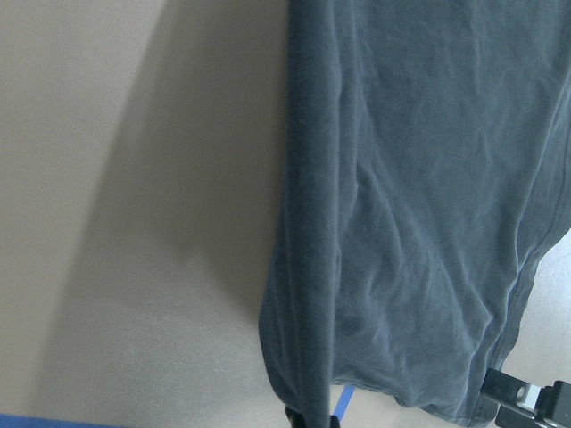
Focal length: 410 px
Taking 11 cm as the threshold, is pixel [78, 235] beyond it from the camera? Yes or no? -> Yes
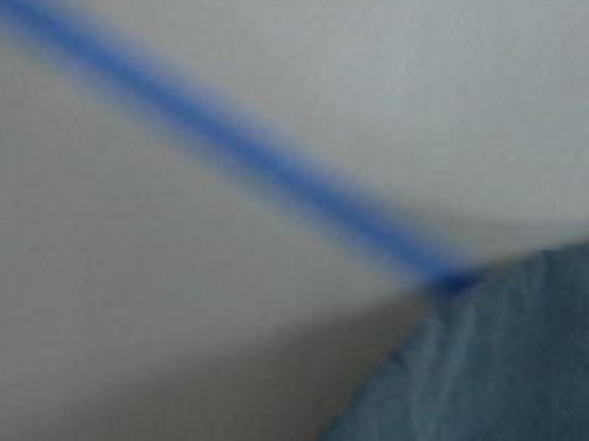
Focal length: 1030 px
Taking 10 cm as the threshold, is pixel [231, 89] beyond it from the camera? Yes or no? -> Yes
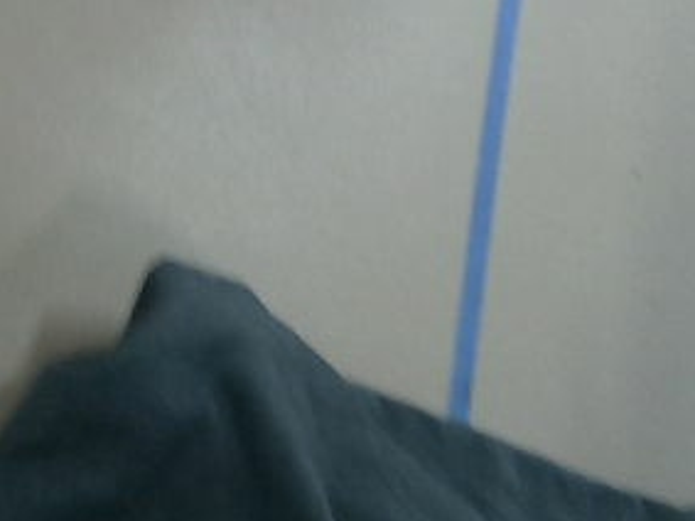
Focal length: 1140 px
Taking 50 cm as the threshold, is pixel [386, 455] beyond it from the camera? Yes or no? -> No
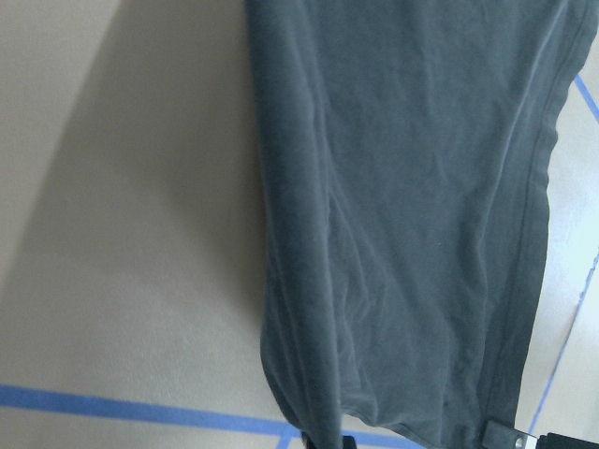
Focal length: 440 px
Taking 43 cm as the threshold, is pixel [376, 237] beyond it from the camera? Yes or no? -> No
